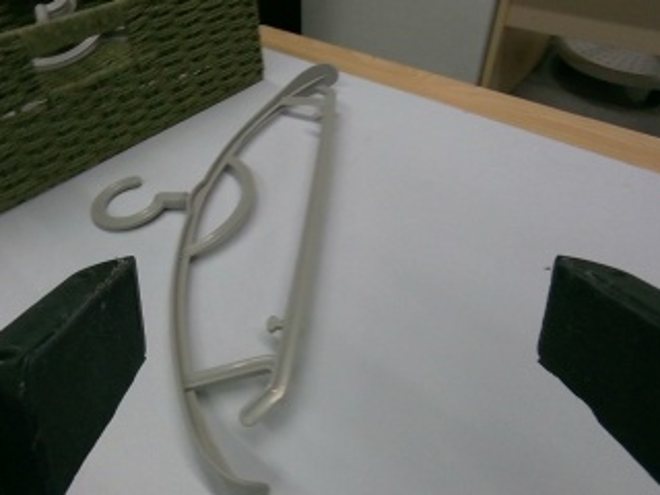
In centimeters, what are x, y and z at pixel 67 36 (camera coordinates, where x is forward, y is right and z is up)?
(33.1, -20.3, 16.3)

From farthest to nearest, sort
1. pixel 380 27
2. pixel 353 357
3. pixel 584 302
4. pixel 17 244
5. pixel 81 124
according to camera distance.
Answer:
pixel 380 27, pixel 81 124, pixel 17 244, pixel 353 357, pixel 584 302

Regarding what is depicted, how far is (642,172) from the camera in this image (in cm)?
37.3

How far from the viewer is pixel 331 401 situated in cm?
23.8

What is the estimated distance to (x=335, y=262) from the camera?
0.307 metres

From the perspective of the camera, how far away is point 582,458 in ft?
0.714

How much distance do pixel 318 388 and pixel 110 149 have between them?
299mm

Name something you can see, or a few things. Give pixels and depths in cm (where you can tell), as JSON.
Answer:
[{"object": "hanger", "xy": [246, 256]}, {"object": "basket", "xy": [19, 133], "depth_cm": 33.2}]

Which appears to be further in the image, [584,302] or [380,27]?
[380,27]

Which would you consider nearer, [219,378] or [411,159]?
[219,378]

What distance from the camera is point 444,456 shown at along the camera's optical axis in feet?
0.716

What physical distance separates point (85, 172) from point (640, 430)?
0.422m

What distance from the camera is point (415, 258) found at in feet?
1.015

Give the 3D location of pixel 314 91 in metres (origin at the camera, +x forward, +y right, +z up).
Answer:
(0.469, -0.017, 0.163)

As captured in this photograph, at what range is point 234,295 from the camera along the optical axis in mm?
288

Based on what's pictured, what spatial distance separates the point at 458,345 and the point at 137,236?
23.7 cm

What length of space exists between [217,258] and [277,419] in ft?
0.412

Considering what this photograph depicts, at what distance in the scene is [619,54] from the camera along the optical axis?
1.648 meters
